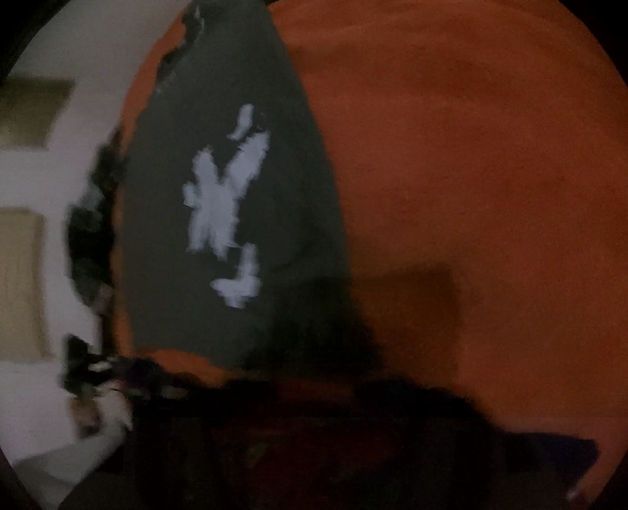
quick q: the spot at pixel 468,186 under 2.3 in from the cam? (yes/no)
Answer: No.
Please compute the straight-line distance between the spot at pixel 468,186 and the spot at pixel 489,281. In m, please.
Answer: About 0.049 m.
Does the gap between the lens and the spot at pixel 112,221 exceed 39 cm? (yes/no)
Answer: Yes.
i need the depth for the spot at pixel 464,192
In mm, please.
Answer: About 102 mm.
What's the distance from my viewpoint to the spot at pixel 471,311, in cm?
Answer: About 10.1 cm.
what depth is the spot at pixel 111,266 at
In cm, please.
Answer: About 56.1 cm.
